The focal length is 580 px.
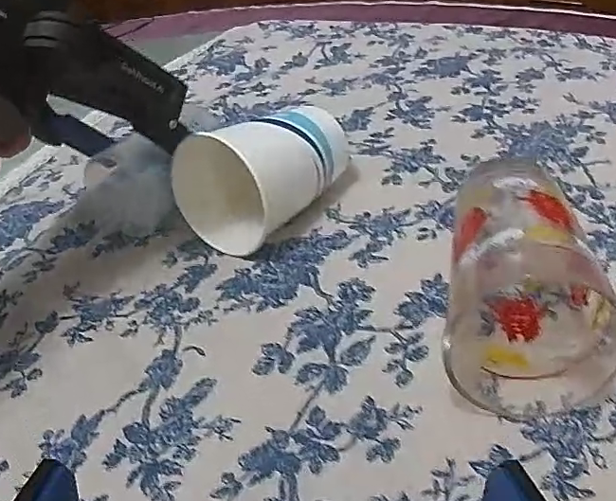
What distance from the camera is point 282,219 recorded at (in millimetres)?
305

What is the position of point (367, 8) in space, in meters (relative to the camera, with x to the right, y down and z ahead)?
(0.128, -0.516, 1.160)

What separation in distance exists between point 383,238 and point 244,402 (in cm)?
12.3

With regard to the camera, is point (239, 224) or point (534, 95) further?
point (534, 95)

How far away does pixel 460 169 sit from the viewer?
354 millimetres

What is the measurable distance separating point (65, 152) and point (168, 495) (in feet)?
1.278

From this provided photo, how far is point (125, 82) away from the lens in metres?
0.256

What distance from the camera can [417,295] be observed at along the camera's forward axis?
0.882 ft

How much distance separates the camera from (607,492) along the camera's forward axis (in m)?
0.170

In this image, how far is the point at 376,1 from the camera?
128.3 cm

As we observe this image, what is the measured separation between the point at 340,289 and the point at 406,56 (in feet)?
1.137

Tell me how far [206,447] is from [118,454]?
3.7cm

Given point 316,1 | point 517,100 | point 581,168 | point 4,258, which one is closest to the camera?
point 581,168

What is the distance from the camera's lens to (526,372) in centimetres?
21.7

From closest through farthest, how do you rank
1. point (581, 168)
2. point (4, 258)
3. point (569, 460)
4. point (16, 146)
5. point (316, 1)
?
point (569, 460) → point (16, 146) → point (581, 168) → point (4, 258) → point (316, 1)

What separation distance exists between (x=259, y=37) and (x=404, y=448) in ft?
1.941

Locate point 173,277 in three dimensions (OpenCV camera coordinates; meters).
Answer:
(-0.073, 0.014, 0.311)

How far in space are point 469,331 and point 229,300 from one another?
0.117 metres

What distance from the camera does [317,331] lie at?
259 millimetres

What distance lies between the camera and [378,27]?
646mm

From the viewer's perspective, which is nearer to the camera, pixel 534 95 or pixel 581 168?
pixel 581 168

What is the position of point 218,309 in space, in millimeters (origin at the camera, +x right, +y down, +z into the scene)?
(-44, 29, 283)
